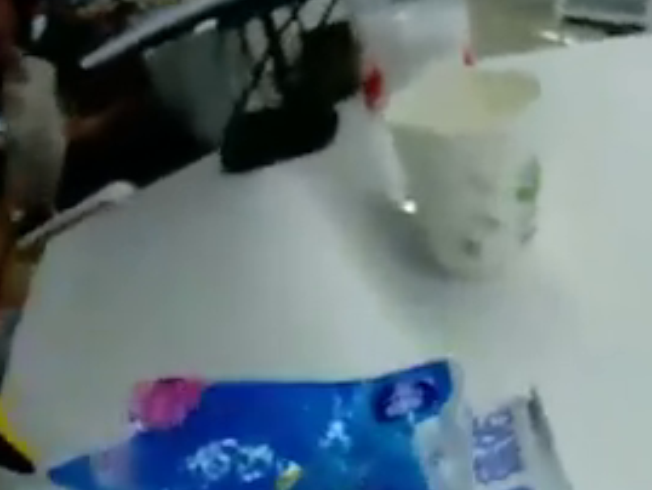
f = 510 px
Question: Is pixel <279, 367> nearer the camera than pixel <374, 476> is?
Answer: no

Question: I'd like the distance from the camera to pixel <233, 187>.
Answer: Around 39.3 centimeters.

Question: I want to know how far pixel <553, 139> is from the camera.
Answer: Close to 32.2 centimeters.

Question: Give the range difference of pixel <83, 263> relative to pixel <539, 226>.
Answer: About 14.1 centimeters further away.

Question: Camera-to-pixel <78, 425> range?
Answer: I'd say 23.2 centimeters.

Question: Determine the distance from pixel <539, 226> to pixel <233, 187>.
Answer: About 23.4 centimeters apart.

